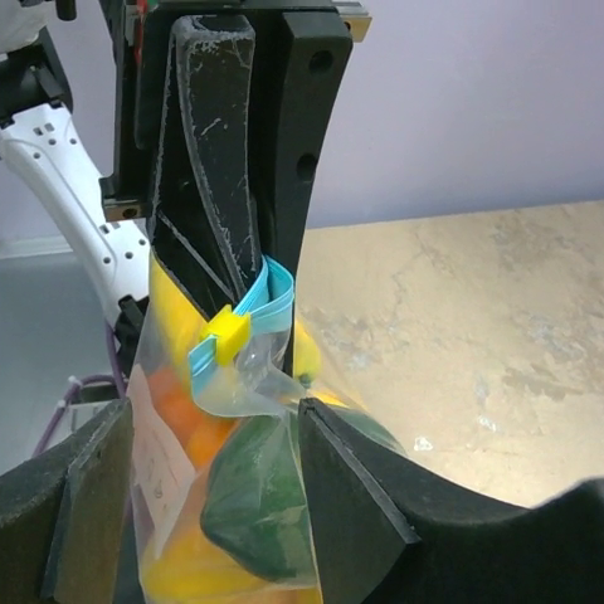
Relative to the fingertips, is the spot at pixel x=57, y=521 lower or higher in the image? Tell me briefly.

In the image, the spot at pixel x=57, y=521 appears lower than the fingertips.

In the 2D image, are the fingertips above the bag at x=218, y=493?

yes

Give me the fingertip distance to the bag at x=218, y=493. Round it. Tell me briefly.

approx 6 cm

